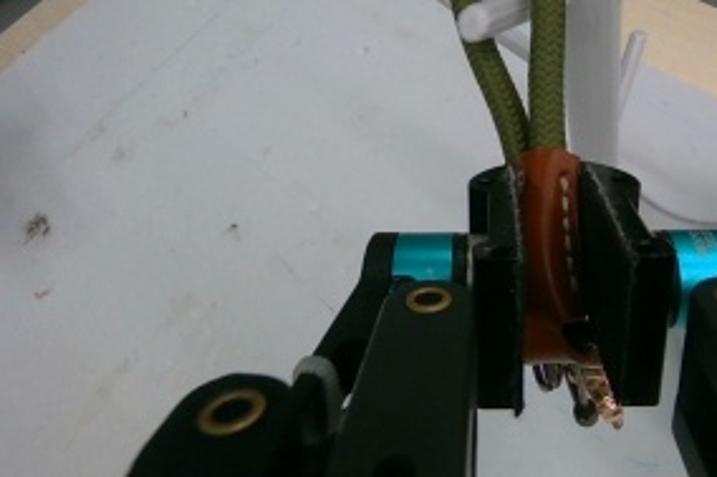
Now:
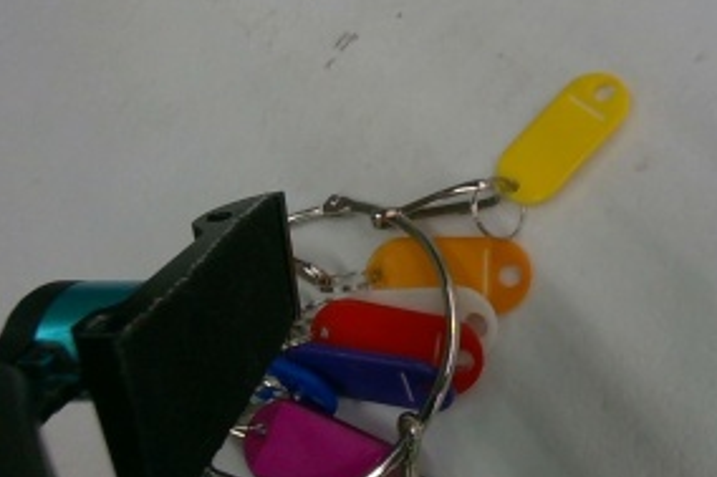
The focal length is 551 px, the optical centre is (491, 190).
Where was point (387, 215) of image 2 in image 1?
out of view
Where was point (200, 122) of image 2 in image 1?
out of view
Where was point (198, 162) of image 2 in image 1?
out of view
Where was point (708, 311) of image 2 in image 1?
out of view
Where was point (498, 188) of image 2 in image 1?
out of view
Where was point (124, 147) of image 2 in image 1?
out of view
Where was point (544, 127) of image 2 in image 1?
out of view
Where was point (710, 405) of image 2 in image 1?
out of view
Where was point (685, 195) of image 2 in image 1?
out of view
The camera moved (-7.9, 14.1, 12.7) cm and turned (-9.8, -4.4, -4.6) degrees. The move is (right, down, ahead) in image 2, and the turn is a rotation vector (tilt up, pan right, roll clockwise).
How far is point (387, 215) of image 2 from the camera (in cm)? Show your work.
In image 1: out of view, so can't triangulate
Estimated depth ≈ 16.7 cm
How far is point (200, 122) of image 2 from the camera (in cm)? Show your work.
In image 1: out of view, so can't triangulate
Estimated depth ≈ 19.6 cm
